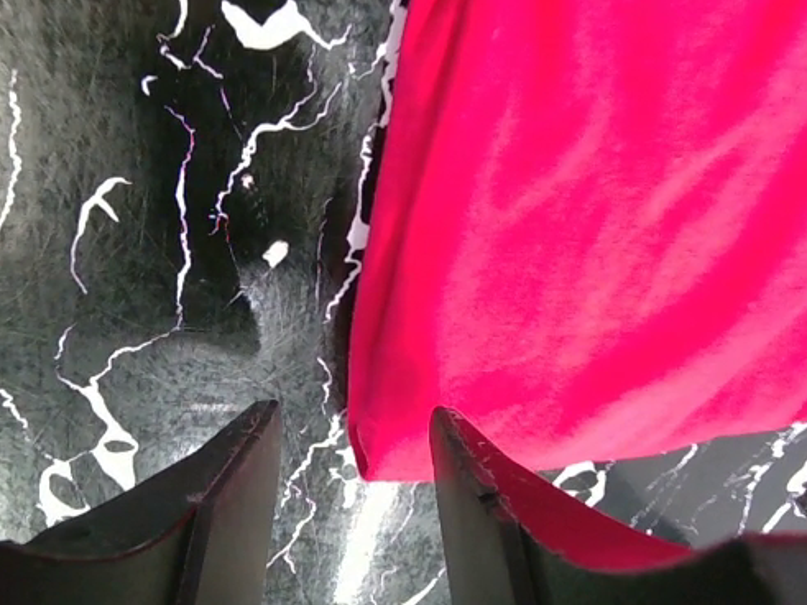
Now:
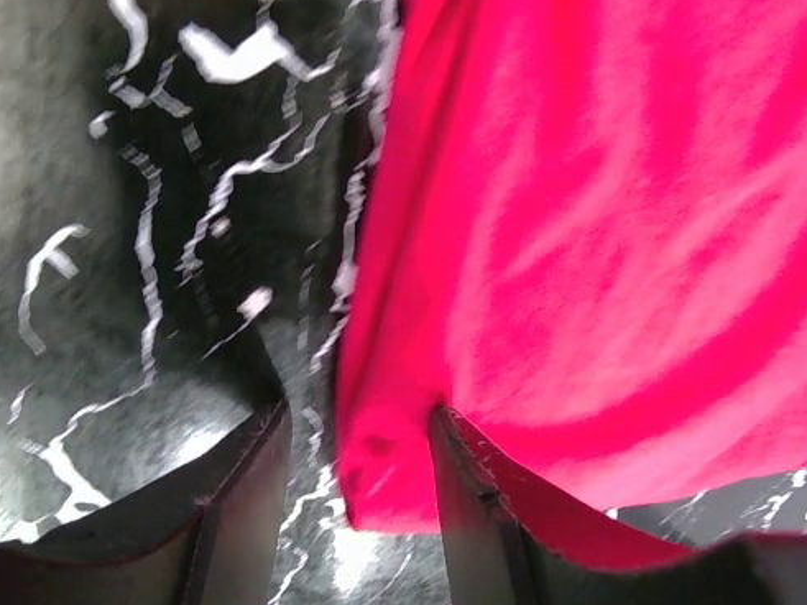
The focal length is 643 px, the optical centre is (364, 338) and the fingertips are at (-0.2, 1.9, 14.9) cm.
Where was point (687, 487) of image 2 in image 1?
[669, 440]
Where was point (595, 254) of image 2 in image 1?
[578, 210]
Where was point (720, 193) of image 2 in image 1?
[688, 156]
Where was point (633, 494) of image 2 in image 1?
[619, 446]
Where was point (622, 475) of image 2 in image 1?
[609, 426]
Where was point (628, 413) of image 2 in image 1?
[613, 364]
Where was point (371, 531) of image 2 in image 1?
[379, 482]
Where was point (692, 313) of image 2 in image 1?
[668, 270]
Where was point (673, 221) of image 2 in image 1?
[646, 183]
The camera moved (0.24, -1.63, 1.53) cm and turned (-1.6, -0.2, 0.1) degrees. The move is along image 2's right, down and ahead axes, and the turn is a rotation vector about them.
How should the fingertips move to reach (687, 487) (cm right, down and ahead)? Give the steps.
Same point in image 1: (669, 440)
Lens distortion: small
Without the rotation = (669, 440) rotated by (1.6, 0.2, -0.1) degrees = (671, 421)
Shift in y = 421 − 487 = -66 px
Pixels from centre = 421 − 338 = 83 px
Depth = (focal length × move down − pixels from centre × move ahead) / shift = (643 × (-1.63) − 83 × 1.53) / (-66) = (-1048.09 − 126.99) / (-66) = -1175.08 / (-66) = 17.8 cm
Right of the camera = (x − centre x) × depth / focal length = (687 − 364) × 17.8 / 643 = 8.9 cm
Down from the camera = (y − centre y) × depth / focal length = (487 − 338) × 17.8 / 643 = 4.1 cm
From the fingertips = (right, down, depth) − fingertips = (8.9, 4.1, 17.8) − (-0.2, 1.9, 14.9) = (9.1, 2.2, 2.9) cm
Would the fingertips close on that exact spot? no
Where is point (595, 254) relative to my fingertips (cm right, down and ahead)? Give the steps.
Same point in image 1: (578, 210)
Lens distortion: small
Without the rotation = (578, 210) rotated by (1.6, 0.2, -0.1) degrees = (582, 191)
Shift in y = 191 − 254 = -63 px
Pixels from centre = 191 − 338 = -147 px
Depth = (focal length × move down − pixels from centre × move ahead) / shift = (643 × (-1.63) − (-147) × 1.53) / (-63) = (-1048.09 − (-224.91)) / (-63) = -823.18 / (-63) = 13.1 cm
Right of the camera = (x − centre x) × depth / focal length = (595 − 364) × 13.1 / 643 = 4.7 cm
Down from the camera = (y − centre y) × depth / focal length = (254 − 338) × 13.1 / 643 = -1.7 cm
From the fingertips = (right, down, depth) − fingertips = (4.7, -1.7, 13.1) − (-0.2, 1.9, 14.9) = (4.9, -3.6, -1.8) cm
Would the fingertips close on that exact spot? no
